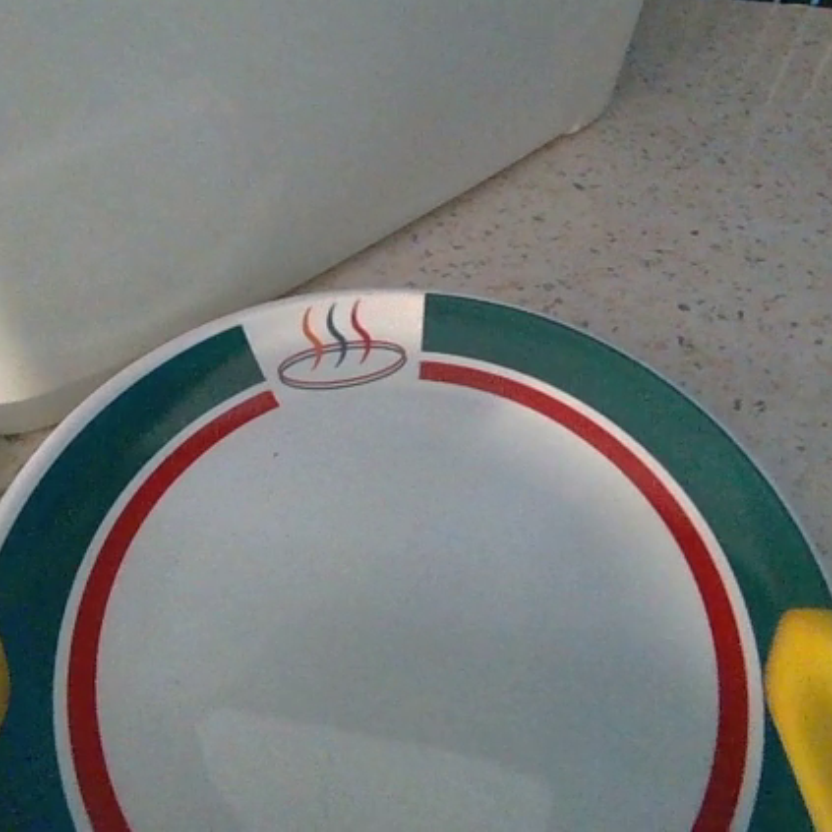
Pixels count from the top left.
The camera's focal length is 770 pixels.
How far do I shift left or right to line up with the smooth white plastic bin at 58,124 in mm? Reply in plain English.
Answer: The left/right displacement of the smooth white plastic bin at 58,124 relative to the tool tip is 62 mm to the left.
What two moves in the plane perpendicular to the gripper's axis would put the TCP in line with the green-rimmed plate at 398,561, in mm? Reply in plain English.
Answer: In the gripper's own frame, pointing the fingers straight at the green-rimmed plate at 398,561 calls for a shift of 4 mm to the right and 46 mm down.
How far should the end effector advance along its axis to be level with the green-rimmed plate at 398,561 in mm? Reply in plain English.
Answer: The gripper's remaining advance to be level with the green-rimmed plate at 398,561 is 71 mm.
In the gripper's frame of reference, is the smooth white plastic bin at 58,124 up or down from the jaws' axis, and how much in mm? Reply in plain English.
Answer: The TCP, moving up or down in the tool frame to center on the smooth white plastic bin at 58,124, needs to go 49 mm up.
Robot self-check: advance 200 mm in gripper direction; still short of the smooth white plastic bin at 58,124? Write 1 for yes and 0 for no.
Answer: 0
